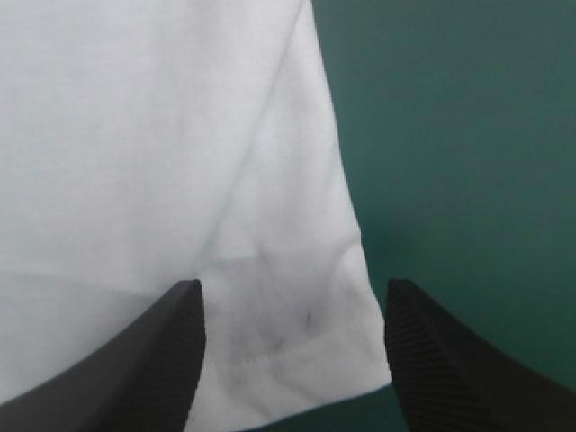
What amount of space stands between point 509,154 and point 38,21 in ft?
0.52

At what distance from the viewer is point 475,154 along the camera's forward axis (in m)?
0.15

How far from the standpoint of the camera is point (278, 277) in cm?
15.3

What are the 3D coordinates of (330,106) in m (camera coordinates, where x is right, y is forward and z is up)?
(0.015, 0.147, 0.029)

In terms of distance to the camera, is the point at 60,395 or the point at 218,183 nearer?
the point at 60,395

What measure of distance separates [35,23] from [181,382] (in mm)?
111

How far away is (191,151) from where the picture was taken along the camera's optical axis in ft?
0.47

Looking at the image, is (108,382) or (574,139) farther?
(574,139)

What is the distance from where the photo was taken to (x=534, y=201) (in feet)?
0.52

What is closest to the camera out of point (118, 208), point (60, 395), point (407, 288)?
point (60, 395)

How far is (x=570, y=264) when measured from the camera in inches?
6.32

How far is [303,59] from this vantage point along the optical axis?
0.14 meters

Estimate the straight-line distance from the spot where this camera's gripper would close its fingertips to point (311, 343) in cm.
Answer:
4.2

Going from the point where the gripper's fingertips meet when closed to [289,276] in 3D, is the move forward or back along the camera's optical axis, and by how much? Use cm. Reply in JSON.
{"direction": "forward", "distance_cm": 3.1}

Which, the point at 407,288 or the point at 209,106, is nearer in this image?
the point at 407,288

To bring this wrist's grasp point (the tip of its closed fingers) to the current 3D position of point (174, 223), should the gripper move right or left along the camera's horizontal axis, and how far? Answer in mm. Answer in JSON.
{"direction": "left", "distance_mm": 38}

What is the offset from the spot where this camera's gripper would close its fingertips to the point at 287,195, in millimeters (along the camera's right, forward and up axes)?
(-1, 27, 32)

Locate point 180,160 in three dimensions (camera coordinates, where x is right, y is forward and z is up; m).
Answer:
(-0.035, 0.145, 0.011)

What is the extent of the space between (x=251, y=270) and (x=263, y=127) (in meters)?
0.05

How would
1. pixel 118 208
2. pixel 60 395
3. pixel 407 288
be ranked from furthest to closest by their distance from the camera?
pixel 118 208 → pixel 407 288 → pixel 60 395

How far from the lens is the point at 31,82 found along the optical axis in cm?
13.5

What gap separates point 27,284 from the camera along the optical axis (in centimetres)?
14.0

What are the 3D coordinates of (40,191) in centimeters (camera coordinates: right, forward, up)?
(-7.6, 13.8, 0.1)

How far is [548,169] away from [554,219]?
0.058 feet

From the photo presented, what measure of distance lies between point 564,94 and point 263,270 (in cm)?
12.0

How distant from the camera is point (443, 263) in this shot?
0.514 ft

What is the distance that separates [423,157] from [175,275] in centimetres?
9.3
